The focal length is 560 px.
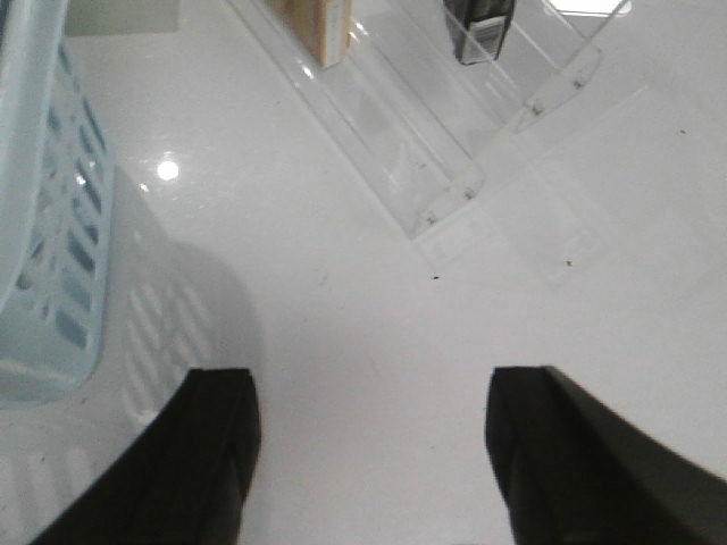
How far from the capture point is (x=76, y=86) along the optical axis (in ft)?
0.931

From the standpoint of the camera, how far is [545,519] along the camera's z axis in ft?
0.271

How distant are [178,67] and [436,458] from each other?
315 mm

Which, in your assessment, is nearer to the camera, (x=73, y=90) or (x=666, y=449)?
(x=666, y=449)

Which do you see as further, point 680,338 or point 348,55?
point 348,55

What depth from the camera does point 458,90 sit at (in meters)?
0.413

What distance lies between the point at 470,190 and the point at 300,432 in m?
0.191

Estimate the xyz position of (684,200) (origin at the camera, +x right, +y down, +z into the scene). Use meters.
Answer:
(0.225, -0.041, 0.391)

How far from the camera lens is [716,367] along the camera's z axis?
0.349 m

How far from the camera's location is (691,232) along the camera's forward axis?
1.254 feet

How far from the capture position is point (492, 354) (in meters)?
0.342

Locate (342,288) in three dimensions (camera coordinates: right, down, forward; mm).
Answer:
(-11, 19, 351)

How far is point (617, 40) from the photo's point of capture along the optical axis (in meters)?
0.441

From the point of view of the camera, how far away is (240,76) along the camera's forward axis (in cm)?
40.4

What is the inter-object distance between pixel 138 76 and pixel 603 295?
349mm

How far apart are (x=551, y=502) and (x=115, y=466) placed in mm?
65

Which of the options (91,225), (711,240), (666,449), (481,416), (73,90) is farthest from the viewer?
(711,240)

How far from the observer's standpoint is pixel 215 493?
0.272 ft

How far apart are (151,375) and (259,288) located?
0.079 meters

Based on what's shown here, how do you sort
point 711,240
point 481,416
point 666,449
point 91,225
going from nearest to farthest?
point 666,449 < point 91,225 < point 481,416 < point 711,240

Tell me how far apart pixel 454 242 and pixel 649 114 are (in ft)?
0.608

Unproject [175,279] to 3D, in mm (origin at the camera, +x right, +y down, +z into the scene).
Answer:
(-113, 13, 345)

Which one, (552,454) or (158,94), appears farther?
(158,94)
